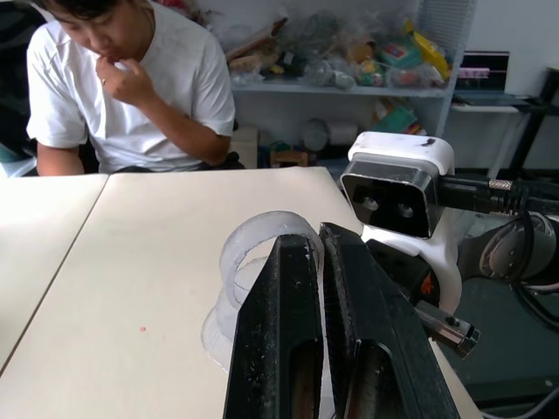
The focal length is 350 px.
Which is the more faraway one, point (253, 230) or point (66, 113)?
point (66, 113)
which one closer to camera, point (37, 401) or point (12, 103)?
point (37, 401)
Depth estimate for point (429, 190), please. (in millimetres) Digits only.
137
